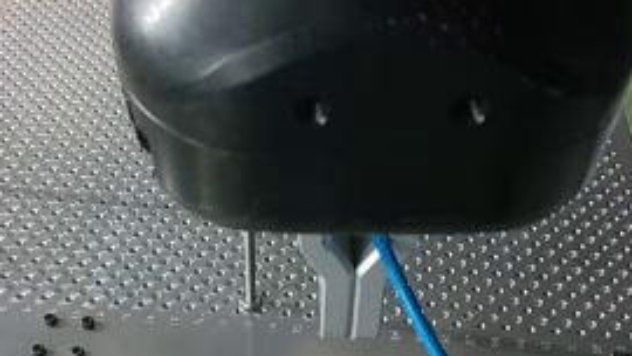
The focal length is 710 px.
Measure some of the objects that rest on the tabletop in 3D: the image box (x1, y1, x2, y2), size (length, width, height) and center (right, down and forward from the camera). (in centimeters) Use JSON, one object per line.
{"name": "thin metal rod", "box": [241, 232, 260, 312], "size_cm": [3.6, 1.2, 5.0], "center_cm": [-5.3, 7.8, 57.4]}

